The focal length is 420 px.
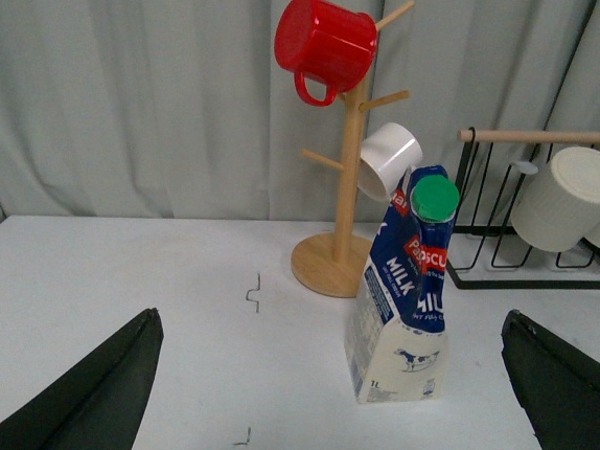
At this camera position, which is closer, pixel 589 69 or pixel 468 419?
pixel 468 419

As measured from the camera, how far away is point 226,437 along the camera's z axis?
342 mm

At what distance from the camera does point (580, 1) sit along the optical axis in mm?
465

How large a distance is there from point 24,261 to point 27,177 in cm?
12.3

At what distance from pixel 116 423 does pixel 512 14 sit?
1.843 ft

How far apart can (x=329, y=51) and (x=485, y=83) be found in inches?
10.30

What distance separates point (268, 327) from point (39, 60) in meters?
0.417

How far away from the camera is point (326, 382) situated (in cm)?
39.4

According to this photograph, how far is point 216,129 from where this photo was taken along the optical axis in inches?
21.18

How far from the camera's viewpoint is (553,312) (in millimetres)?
489

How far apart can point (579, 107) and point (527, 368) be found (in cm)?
55.3

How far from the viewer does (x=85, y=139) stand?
0.536m

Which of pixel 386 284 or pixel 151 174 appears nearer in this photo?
pixel 386 284

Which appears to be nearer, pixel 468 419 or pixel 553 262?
pixel 468 419

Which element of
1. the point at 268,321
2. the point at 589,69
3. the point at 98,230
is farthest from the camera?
the point at 98,230

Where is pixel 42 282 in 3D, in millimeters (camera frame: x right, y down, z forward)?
(-322, 71, 506)

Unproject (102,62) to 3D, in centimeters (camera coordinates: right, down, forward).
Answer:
(-23.2, -19.1, 48.0)

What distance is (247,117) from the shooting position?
53.3 cm

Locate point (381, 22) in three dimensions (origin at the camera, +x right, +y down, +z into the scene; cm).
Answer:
(7.8, -19.5, 40.2)

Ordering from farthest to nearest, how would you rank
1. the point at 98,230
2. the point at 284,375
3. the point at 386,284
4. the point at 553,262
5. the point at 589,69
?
the point at 98,230 > the point at 553,262 > the point at 589,69 > the point at 284,375 > the point at 386,284

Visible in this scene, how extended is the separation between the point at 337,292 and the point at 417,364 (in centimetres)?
16.4

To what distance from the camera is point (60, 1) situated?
43.9cm

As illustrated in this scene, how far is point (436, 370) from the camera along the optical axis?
35.3 centimetres
